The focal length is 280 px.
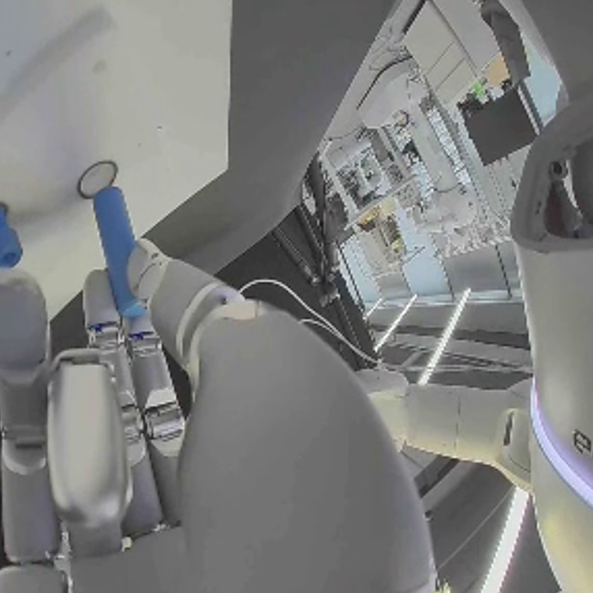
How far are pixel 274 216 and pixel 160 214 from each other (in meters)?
0.383

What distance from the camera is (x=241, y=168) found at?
0.264m

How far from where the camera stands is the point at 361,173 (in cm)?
378.2

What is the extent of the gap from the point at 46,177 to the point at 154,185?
8.6cm

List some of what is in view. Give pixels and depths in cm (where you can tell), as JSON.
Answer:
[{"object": "blue peg", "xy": [115, 245], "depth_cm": 10.9}, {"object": "board", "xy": [100, 9]}]

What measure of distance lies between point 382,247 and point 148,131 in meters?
3.449

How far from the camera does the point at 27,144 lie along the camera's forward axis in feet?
0.216

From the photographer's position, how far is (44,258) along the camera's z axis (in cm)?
11.9

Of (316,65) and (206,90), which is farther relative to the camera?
(316,65)

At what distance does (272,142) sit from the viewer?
0.262 m

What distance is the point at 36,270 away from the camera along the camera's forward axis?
119 millimetres

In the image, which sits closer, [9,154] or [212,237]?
[9,154]

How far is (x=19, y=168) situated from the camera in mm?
69

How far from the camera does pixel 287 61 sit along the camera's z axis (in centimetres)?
16.8

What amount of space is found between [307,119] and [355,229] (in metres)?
3.287

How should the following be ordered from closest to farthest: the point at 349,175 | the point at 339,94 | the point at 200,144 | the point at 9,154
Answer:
the point at 9,154
the point at 200,144
the point at 339,94
the point at 349,175

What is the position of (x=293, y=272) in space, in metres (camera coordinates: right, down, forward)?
(-0.007, -0.049, 0.726)

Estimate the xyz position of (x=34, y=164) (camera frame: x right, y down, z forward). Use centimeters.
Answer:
(-9.8, -4.9, 7.4)
